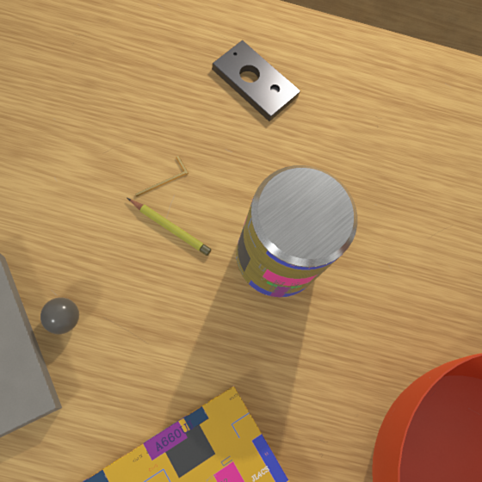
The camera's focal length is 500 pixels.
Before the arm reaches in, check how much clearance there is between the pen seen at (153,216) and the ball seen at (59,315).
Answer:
0.095 metres
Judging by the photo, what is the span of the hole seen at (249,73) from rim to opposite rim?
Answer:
0.020 metres
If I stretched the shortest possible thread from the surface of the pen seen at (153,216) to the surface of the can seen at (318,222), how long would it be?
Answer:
0.021 metres
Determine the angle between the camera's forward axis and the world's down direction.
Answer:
19 degrees
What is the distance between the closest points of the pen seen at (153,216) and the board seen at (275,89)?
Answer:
0.139 metres
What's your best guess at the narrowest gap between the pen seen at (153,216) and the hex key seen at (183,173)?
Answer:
0.005 metres
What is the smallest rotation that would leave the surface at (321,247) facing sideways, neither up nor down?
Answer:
90 degrees
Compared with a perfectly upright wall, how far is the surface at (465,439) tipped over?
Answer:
90 degrees
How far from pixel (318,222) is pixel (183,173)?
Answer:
0.163 metres
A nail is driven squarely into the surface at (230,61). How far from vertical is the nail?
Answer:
0 degrees
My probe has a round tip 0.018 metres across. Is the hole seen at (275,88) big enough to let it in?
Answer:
no
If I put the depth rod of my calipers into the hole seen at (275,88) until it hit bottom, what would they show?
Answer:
0.005 metres
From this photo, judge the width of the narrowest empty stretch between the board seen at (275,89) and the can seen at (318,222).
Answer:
0.098 metres
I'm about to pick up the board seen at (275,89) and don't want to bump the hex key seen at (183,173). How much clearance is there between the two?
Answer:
0.089 metres
